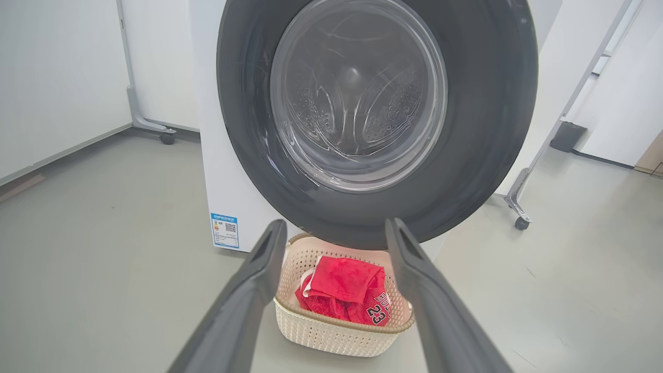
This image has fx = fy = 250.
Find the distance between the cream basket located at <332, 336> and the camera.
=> ~17.2 inches
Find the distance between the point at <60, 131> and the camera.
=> ~30.8 inches
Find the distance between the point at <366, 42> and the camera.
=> ~16.6 inches
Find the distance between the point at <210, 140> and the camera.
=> ~19.1 inches
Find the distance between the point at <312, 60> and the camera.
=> ~17.4 inches
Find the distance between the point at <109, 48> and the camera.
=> ~34.4 inches
